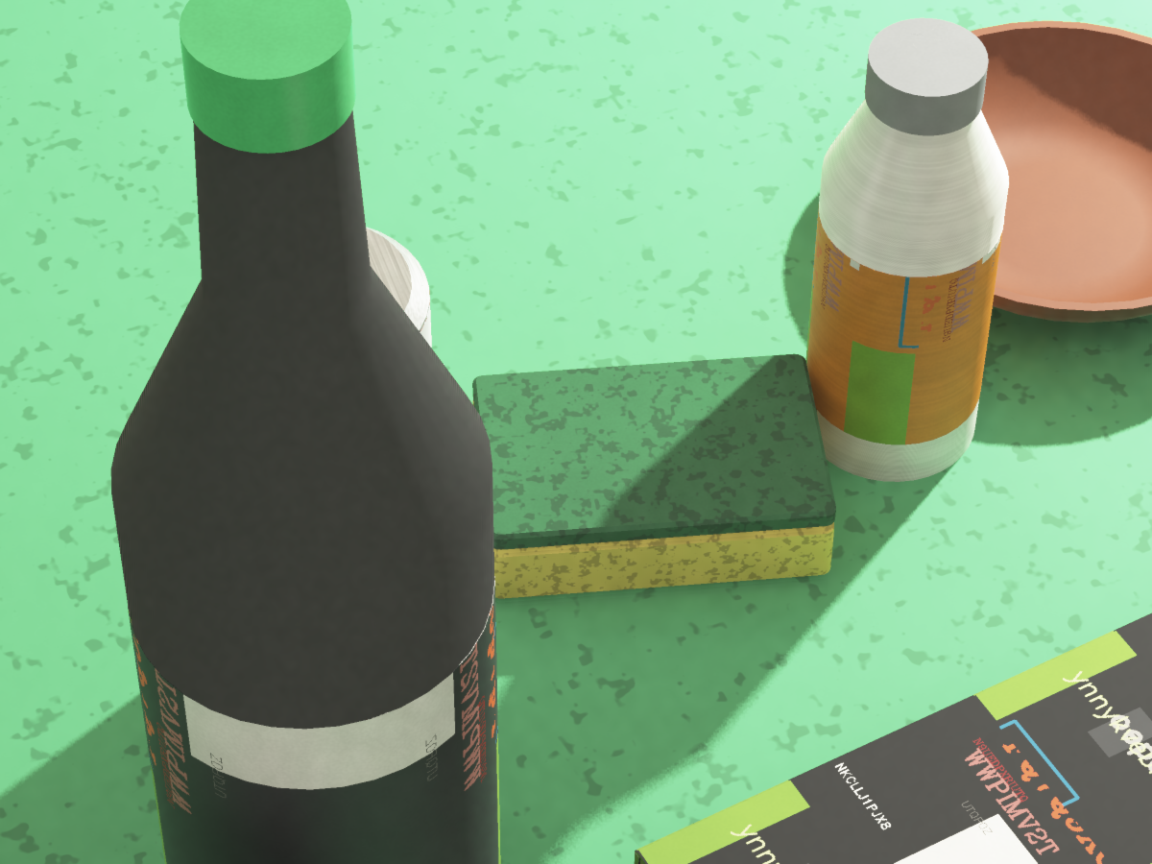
The bottle located at column 907, row 258 is approximately 47 millimeters in width.
